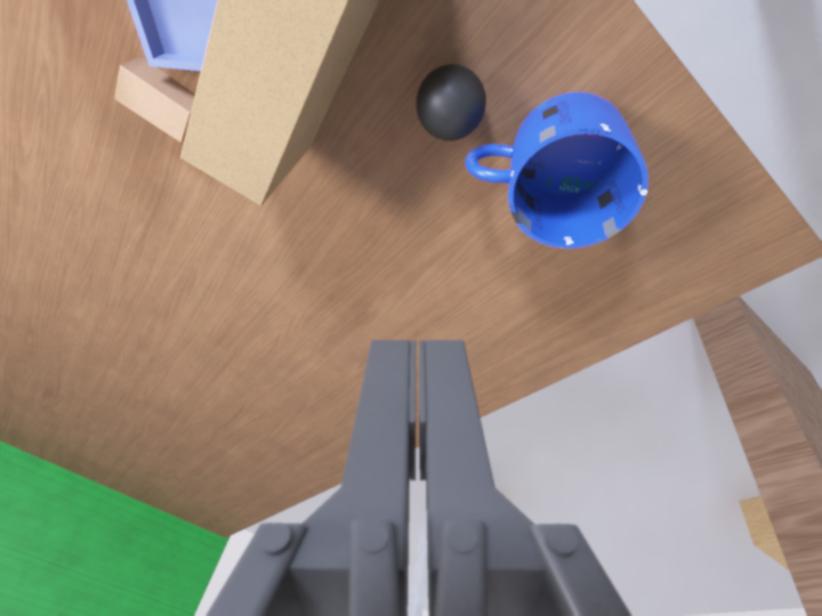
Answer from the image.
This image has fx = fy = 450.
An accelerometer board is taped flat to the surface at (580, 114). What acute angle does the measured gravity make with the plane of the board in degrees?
1
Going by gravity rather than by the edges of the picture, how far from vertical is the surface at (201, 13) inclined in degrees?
90
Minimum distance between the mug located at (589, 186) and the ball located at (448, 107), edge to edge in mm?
12
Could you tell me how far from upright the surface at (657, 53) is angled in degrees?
90
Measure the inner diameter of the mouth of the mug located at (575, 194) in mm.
92
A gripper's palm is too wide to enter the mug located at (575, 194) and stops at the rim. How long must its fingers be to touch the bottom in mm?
80
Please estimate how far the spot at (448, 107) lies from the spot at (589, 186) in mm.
161
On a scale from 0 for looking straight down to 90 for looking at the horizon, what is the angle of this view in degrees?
44
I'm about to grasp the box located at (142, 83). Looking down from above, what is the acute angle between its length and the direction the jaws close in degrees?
35
